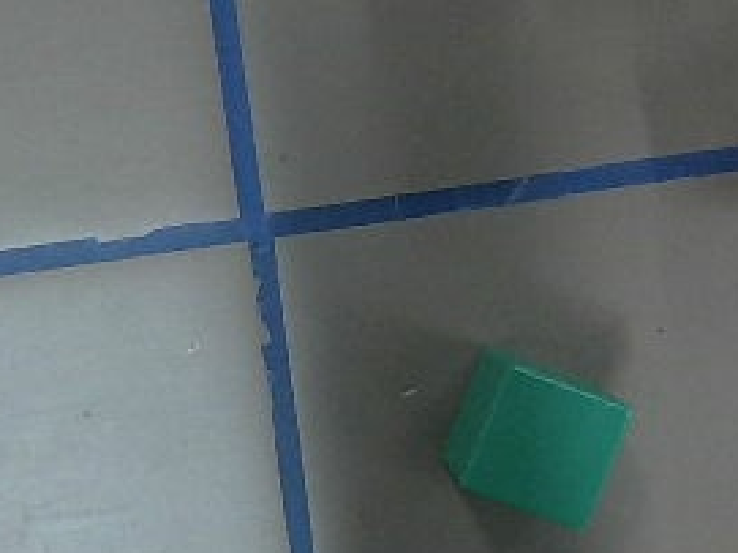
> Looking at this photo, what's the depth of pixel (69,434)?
19.5 inches
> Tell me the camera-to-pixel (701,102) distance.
20.1 inches
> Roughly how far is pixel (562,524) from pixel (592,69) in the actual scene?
7.1 inches
